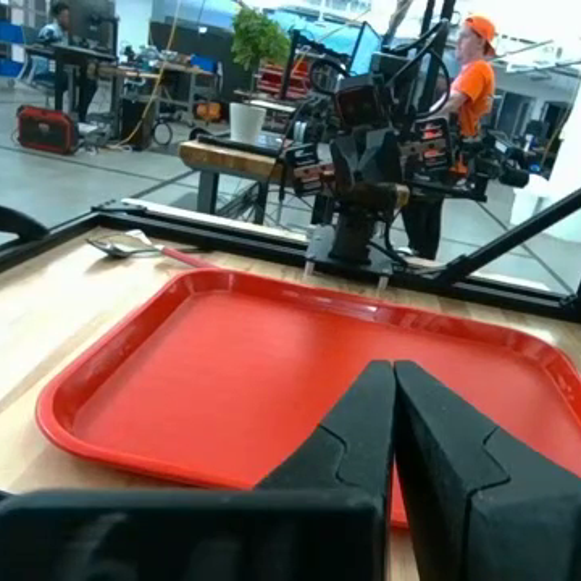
sideways move needed to align with the red tray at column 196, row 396? (Unit: cm) Round it. Digits only. Positive means right.
-13
Q: Based on the wrist camera image, which vertical direction must the end effector shift to point directly at the red tray?
down
How far should I advance the hand so its fingertips are level with the red tray? (Unit: cm) Round it. Digits only.
26
